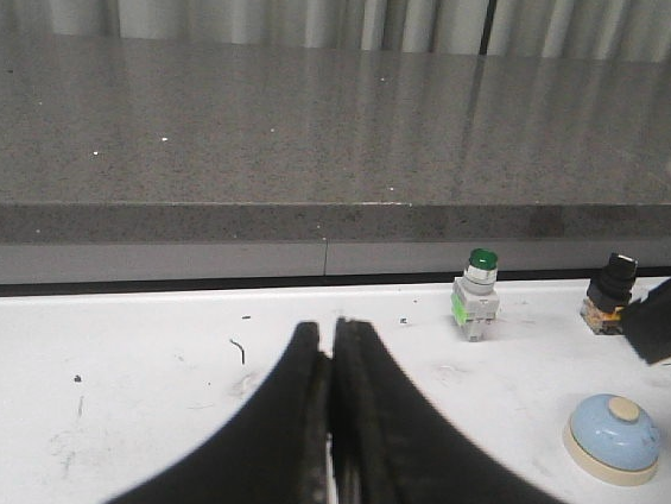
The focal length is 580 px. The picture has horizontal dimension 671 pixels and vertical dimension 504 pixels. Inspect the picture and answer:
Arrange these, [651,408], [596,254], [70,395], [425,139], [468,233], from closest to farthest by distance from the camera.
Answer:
[70,395]
[651,408]
[468,233]
[596,254]
[425,139]

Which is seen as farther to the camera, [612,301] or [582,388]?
[612,301]

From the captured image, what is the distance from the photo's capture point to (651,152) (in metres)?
0.713

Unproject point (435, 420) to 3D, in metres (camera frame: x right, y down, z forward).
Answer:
(0.014, 0.023, 0.083)

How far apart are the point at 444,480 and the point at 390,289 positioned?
0.530m

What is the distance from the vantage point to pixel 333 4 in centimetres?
106.4

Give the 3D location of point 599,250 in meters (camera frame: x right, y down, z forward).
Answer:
(0.280, -0.002, 0.623)

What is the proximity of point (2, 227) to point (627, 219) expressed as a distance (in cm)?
58.7

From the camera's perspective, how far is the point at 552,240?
605 millimetres

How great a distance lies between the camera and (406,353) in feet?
1.676

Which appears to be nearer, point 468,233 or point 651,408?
point 651,408

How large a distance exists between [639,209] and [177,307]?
463 millimetres

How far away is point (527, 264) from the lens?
62.1 centimetres

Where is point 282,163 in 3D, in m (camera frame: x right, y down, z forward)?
(-0.056, -0.093, 0.609)

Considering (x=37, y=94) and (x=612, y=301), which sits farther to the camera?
(x=37, y=94)

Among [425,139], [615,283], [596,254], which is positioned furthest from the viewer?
[425,139]

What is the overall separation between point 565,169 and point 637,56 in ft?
2.514

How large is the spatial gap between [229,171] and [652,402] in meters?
0.428

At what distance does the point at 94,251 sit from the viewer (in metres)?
0.536

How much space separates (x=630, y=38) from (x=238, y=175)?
3.368ft

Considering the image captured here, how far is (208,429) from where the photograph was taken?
0.426m

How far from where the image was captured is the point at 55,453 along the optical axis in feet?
1.313

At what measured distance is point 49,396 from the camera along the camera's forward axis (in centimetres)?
44.1
